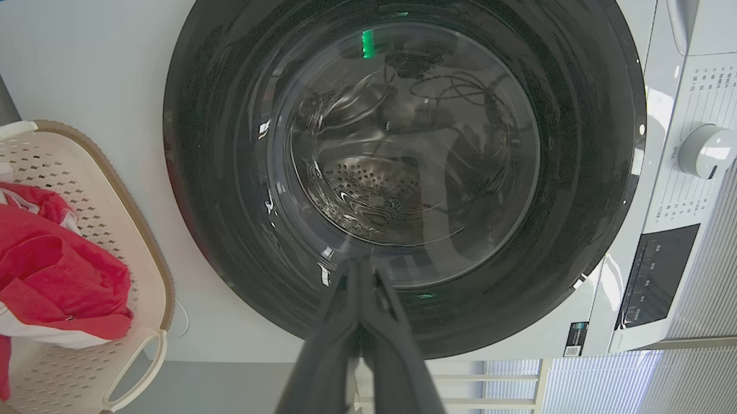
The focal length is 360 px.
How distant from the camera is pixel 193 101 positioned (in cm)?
31.5

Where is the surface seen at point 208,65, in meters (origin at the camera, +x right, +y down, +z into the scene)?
(-0.138, -0.123, 0.300)

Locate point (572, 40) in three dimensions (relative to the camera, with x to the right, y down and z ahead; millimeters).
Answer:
(157, -129, 265)

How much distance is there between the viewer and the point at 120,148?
1.234 feet

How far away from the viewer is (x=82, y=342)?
13.86 inches

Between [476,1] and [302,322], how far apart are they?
367mm

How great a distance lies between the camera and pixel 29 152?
336mm

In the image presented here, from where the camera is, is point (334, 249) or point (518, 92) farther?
point (334, 249)

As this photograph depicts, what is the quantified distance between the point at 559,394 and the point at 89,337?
1.581 meters

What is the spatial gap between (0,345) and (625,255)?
24.59 inches

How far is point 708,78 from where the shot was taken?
0.298 m

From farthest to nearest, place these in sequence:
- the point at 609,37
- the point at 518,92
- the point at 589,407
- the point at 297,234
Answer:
the point at 589,407, the point at 297,234, the point at 518,92, the point at 609,37

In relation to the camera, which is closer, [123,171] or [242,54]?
[242,54]

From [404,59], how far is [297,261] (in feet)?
0.813

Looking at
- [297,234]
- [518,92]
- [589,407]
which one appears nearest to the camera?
[518,92]

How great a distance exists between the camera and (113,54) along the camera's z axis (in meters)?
0.331

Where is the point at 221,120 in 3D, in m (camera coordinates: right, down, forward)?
(-0.137, -0.080, 0.326)

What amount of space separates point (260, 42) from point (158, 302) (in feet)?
1.133

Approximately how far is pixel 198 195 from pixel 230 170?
0.041 m

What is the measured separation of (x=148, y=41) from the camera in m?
0.323

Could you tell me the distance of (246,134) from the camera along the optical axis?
1.127 feet

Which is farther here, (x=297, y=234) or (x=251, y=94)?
(x=297, y=234)

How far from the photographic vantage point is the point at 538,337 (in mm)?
453
